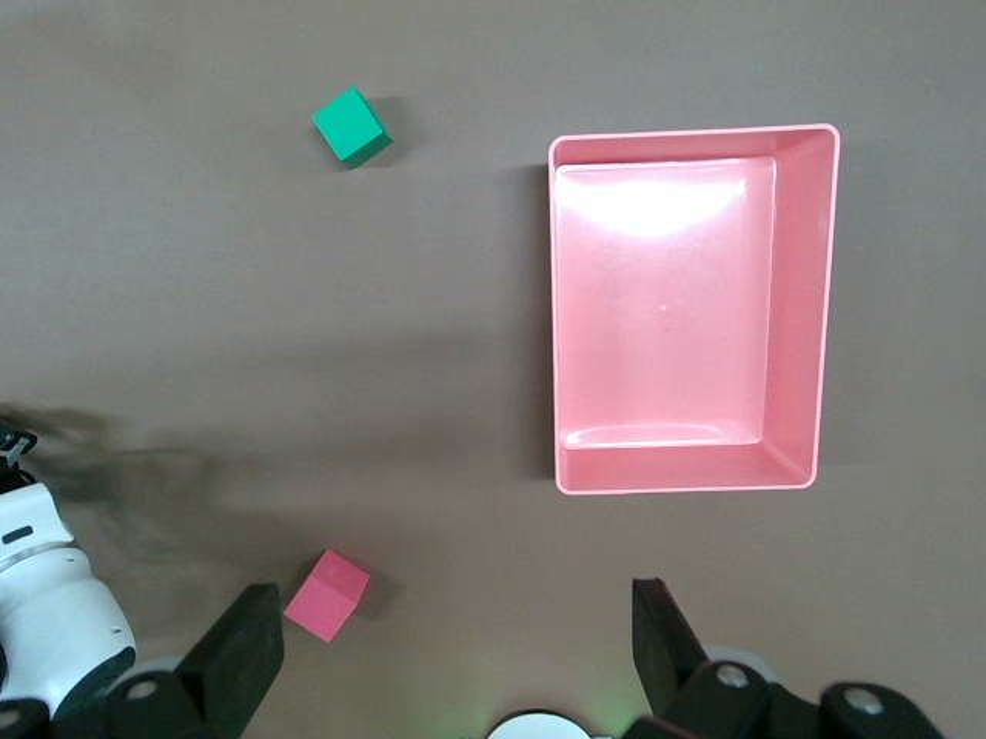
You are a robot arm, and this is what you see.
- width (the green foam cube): 4.9 centimeters
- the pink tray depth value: 60.3 centimeters
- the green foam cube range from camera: 54.7 centimeters
